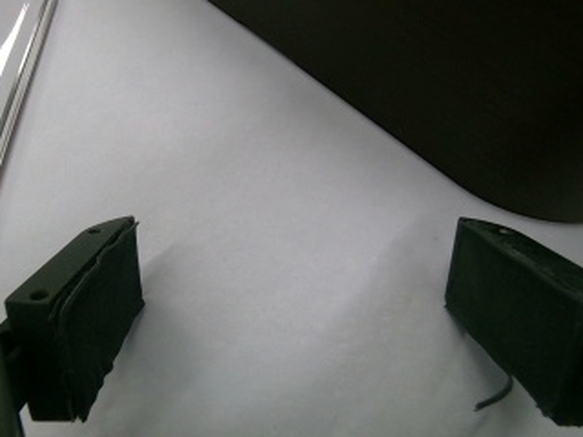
Between the spot at pixel (x=184, y=319) and the spot at pixel (x=545, y=341), the object deeper in the scene is the spot at pixel (x=184, y=319).
Measured point to point, the spot at pixel (x=545, y=341) and the spot at pixel (x=288, y=355) are 5cm apart.
The spot at pixel (x=465, y=90) has a depth from the camera of 10cm.
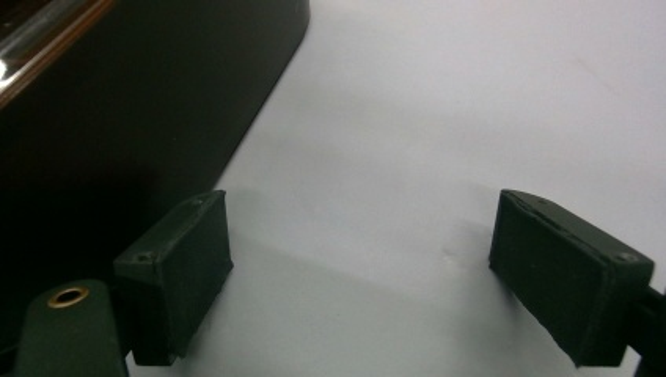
Between the spot at pixel (x=454, y=314) and the spot at pixel (x=131, y=272), the object deeper in the scene is the spot at pixel (x=454, y=314).
Measured point to point, the spot at pixel (x=492, y=68) and the spot at pixel (x=602, y=124) are 6cm apart.
The spot at pixel (x=492, y=68) has a depth from the camera of 19cm.
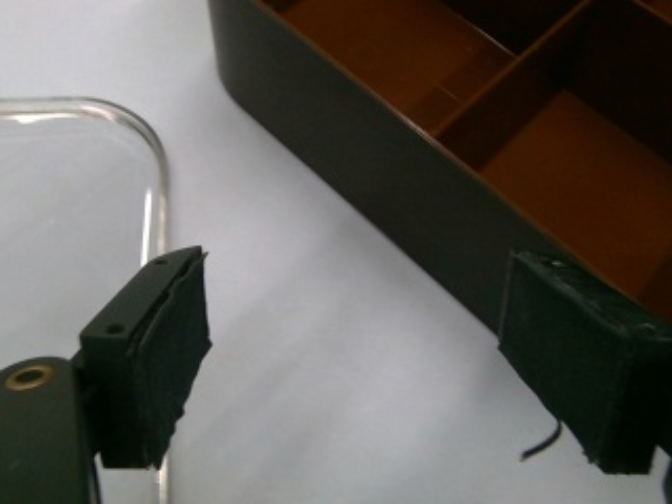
Between the spot at pixel (x=397, y=404) and the spot at pixel (x=303, y=198), the object deeper in the scene is the spot at pixel (x=303, y=198).
Measured point to point, the spot at pixel (x=664, y=368) and the spot at pixel (x=227, y=463) are 13cm apart.
The spot at pixel (x=668, y=341) has a depth from the camera of 7cm.
